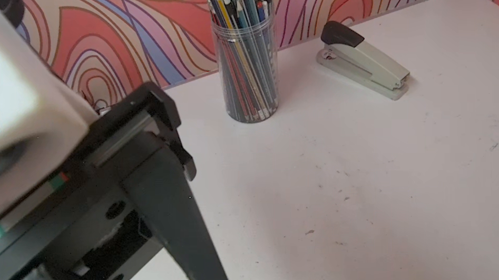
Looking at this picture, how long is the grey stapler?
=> 144 millimetres
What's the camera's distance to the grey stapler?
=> 544 millimetres
